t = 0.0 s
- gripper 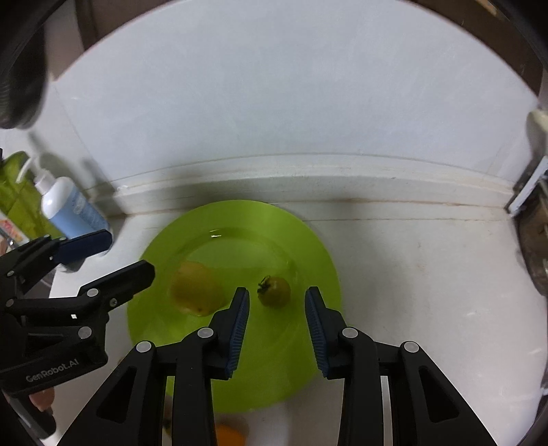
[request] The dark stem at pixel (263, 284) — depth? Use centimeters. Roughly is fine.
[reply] It's 18 centimetres away.
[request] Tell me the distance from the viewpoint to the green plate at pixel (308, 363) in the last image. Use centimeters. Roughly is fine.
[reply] Approximately 15 centimetres.
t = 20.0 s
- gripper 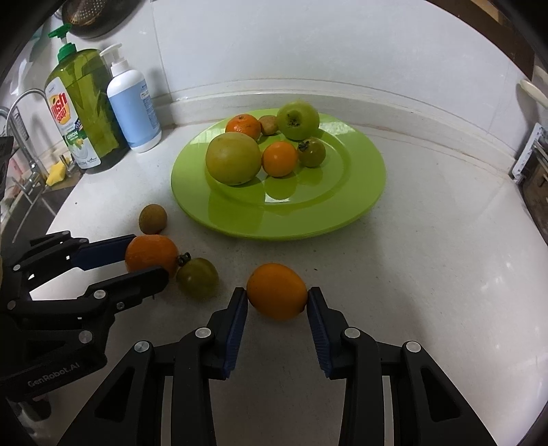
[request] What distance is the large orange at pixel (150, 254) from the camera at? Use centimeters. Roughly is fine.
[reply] It's roughly 12 centimetres from the lens.
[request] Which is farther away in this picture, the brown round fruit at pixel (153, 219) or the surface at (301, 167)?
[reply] It's the surface at (301, 167).
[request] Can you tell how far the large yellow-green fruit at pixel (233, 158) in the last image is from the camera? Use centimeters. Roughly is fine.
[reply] 17 centimetres or so.
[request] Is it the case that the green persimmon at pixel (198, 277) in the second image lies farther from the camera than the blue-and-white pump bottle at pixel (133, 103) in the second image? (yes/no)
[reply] No.
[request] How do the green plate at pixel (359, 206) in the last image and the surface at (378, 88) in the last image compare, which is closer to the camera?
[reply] The nearer one is the green plate at pixel (359, 206) in the last image.
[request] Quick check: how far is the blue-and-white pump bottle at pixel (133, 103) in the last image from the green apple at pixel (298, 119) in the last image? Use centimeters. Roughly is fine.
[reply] Somewhere around 23 centimetres.
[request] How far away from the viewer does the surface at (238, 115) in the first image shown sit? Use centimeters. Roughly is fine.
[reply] 18 centimetres.
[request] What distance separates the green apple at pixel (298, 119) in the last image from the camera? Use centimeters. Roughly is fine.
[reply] I'd say 21 centimetres.
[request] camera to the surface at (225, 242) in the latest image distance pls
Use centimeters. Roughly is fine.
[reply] 17 centimetres from the camera.
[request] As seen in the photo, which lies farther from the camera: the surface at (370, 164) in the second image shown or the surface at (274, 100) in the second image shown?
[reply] It's the surface at (274, 100) in the second image shown.
